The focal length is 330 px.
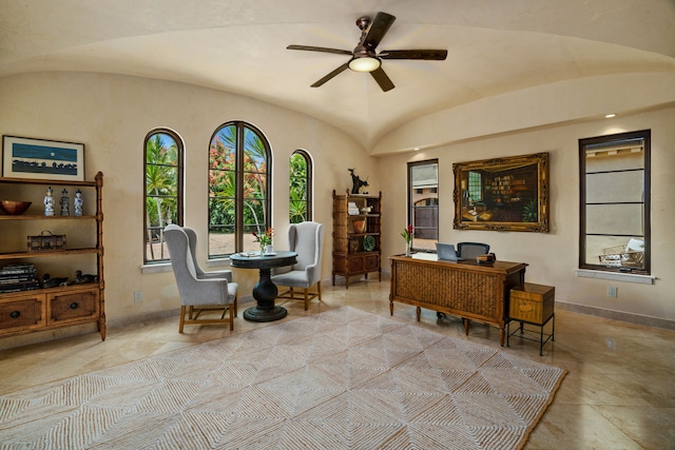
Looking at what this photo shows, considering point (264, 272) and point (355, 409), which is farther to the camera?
point (264, 272)

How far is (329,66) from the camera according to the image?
3.93 m

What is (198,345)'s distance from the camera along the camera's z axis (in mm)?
3338

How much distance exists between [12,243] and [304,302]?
3207mm

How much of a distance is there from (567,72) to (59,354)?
6149mm

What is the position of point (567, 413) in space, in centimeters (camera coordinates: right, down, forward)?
(152, 125, 221)

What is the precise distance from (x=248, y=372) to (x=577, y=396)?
2.49m

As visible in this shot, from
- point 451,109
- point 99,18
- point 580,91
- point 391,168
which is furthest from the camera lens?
point 391,168

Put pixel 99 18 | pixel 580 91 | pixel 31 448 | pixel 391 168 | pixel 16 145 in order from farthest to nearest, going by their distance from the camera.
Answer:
1. pixel 391 168
2. pixel 580 91
3. pixel 16 145
4. pixel 99 18
5. pixel 31 448

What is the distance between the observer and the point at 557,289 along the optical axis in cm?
469

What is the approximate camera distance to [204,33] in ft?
10.1

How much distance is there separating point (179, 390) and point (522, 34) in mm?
4211

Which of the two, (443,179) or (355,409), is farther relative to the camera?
(443,179)

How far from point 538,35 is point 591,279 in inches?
124

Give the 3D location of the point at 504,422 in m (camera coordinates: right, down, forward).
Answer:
(1.06, 1.25, 2.11)

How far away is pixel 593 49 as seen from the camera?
3297 millimetres

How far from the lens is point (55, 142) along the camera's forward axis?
136 inches

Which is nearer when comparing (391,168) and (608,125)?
(608,125)

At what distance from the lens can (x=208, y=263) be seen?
4.56 metres

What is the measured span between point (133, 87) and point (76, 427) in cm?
350

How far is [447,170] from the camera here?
230 inches

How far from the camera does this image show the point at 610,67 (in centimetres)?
371

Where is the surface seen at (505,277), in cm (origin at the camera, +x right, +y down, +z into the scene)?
(161, 51, 320)
